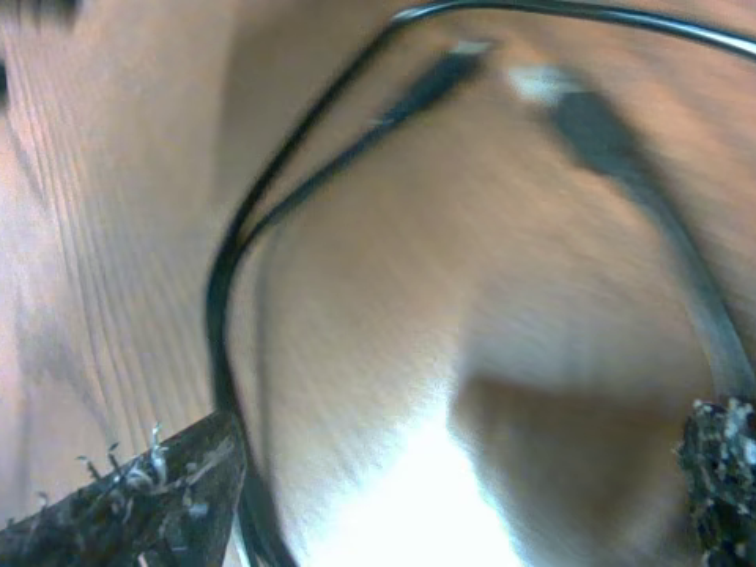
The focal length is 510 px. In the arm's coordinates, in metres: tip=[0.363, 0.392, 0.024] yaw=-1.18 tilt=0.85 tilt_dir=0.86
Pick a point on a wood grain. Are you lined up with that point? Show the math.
Wood grain: at (474, 375)
Where the gripper would land if lowered straight down: (507, 464)
Gap right in the picture ≈ -0.008 m
Gap up in the picture ≈ 0.021 m
Picture right, in the arm's axes = (cos(yaw), sin(yaw)) = (cos(-1.18), sin(-1.18)) = (0.381, -0.925)
Picture up, in the arm's axes = (-sin(yaw), cos(yaw)) = (0.925, 0.381)
Move = gap right × picture right + gap up × picture up = -0.008 × (0.381, -0.925) + 0.021 × (0.925, 0.381) = (0.016, 0.015) m
Target = tip + move = (0.363, 0.392) + (0.016, 0.015) = (0.379, 0.407) m
Length of the move = √(0.016² + 0.015²) = 0.022 m
Lined up (within 0.02 m)? 0.022 ≥ 0.02, so no
